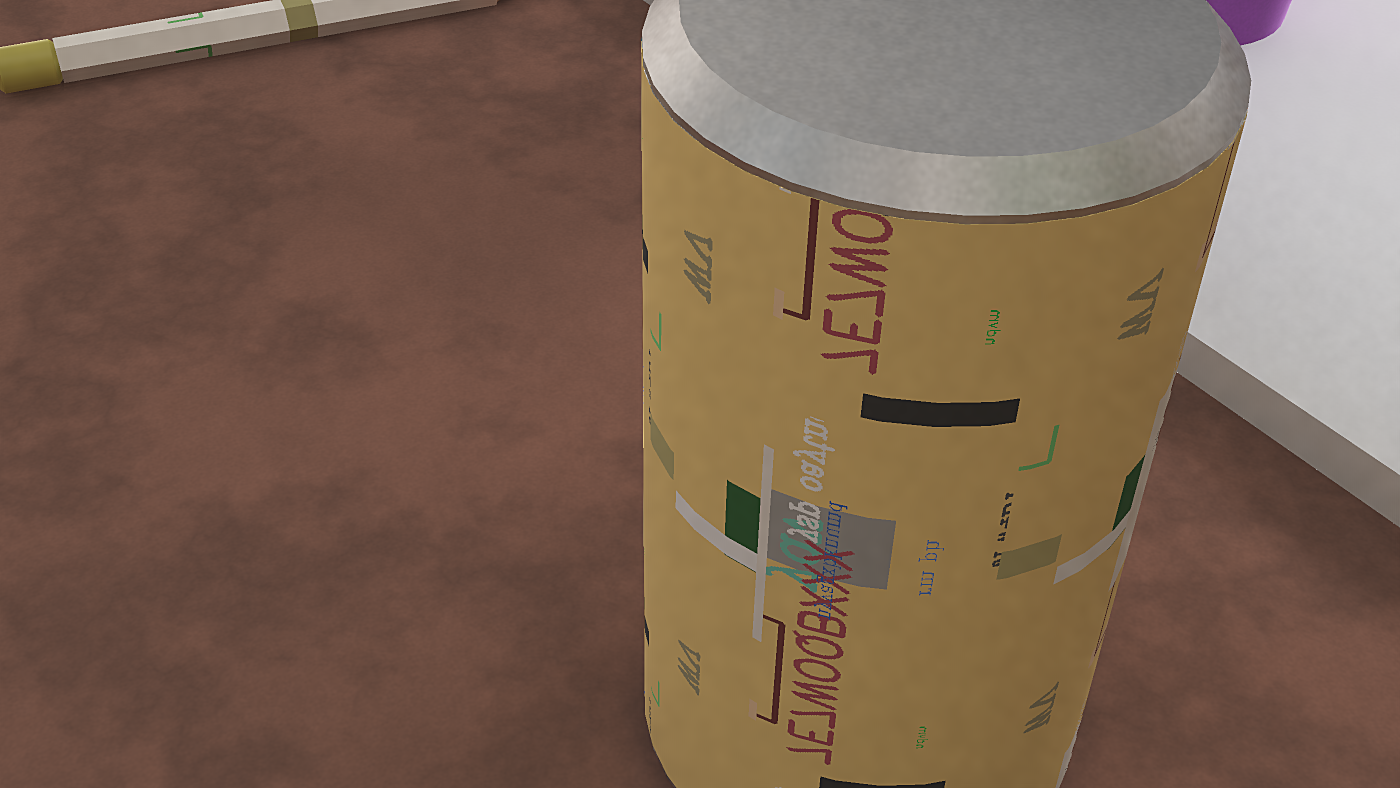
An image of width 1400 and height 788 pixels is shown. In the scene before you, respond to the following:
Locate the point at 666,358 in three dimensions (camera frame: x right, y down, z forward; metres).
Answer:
(-0.004, -0.004, 0.192)

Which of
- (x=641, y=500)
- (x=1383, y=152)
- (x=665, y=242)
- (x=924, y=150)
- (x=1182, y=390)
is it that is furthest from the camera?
(x=1383, y=152)

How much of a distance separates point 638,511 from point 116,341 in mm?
113

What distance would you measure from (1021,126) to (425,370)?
181mm

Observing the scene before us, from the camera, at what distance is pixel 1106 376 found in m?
0.176

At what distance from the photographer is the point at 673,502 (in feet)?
0.673

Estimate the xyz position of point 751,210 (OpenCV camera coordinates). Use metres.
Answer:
(0.005, -0.018, 0.165)

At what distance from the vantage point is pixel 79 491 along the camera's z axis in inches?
11.52

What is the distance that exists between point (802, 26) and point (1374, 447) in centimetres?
16.8

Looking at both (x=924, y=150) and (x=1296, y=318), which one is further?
(x=1296, y=318)

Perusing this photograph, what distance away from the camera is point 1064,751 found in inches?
9.20

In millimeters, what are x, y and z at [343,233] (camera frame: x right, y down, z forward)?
(-76, -34, 353)

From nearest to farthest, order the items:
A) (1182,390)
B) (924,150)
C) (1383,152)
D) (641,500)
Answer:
(924,150) < (641,500) < (1182,390) < (1383,152)

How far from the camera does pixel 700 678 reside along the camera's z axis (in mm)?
219

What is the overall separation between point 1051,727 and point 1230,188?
0.567ft

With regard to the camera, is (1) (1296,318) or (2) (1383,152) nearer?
(1) (1296,318)

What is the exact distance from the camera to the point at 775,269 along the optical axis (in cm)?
16.8

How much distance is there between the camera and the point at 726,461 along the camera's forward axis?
0.190 m

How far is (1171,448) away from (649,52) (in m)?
0.166

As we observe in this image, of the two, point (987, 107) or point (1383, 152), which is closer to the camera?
point (987, 107)

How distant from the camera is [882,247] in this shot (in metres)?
0.160

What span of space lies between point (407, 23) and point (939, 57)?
0.907ft

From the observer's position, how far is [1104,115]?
16.3 cm
